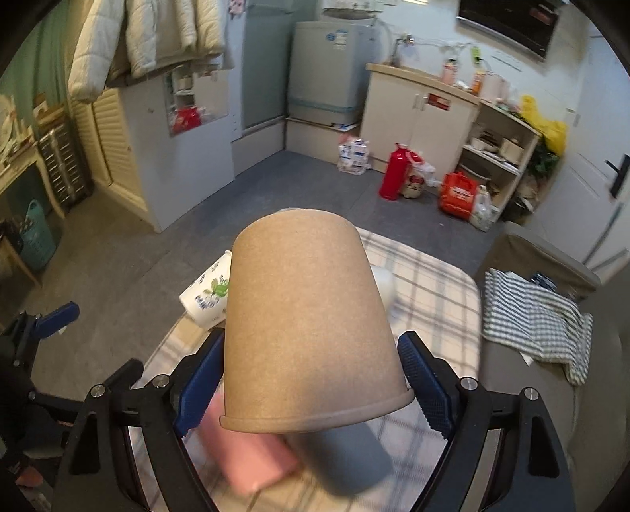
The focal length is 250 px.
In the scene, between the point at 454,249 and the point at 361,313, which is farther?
the point at 454,249

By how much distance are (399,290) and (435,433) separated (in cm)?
21.2

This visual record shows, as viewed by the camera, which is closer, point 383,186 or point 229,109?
point 229,109

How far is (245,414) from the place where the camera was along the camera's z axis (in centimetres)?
6.8

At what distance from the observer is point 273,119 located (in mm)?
1607

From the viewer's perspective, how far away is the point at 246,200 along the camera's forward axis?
1345 millimetres

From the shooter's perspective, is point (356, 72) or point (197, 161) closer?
point (197, 161)

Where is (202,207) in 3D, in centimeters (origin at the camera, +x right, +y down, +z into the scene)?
(-63.8, -28.1, 127.5)

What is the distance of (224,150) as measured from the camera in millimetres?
1292

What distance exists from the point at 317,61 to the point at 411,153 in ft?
2.928

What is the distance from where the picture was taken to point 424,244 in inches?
48.49

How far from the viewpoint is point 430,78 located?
1.113 metres

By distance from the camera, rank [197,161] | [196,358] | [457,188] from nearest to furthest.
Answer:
[196,358], [197,161], [457,188]

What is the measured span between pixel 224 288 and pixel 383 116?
1641 millimetres

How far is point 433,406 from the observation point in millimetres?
68

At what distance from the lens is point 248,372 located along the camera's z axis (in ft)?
0.253

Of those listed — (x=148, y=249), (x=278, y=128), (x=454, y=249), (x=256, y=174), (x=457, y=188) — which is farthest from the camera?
(x=278, y=128)

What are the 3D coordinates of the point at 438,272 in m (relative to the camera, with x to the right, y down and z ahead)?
(0.211, 0.026, 0.382)

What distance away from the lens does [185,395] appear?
6.3 cm

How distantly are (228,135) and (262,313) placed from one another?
1.463 meters

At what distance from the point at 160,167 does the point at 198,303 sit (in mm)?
1037

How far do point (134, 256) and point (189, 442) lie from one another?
44.29 inches

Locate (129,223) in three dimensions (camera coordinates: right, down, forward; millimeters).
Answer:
(-1100, -207, 1142)
